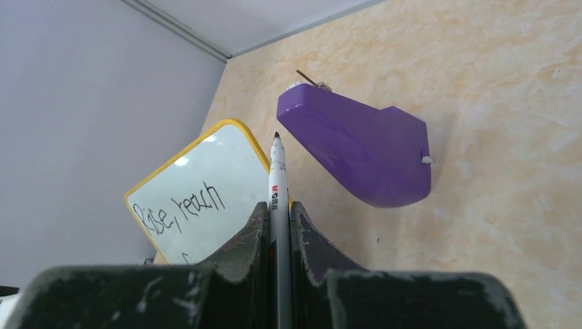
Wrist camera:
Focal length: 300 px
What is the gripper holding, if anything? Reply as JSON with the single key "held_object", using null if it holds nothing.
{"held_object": "white pen with a dark tip"}
How far is the surface at (467,79) from where the picture was taken? I need it in inches. Return JSON.
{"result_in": 14.4}
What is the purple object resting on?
a light tan, wood-look surface
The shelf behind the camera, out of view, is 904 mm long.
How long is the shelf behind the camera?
904 mm
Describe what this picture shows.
A black gripper holds a white pen with a dark tip above a light tan surface, near a small yellow-edged whiteboard with handwriting on it and a smooth purple object.
Which is further into the scene, the whiteboard seen at (218,164) or the marker pen seen at (278,179)? Return JSON.
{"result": "whiteboard"}
Tell me the distance between the camera and the surface at (292,181). I need it in inches. Return JSON.
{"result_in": 21.5}
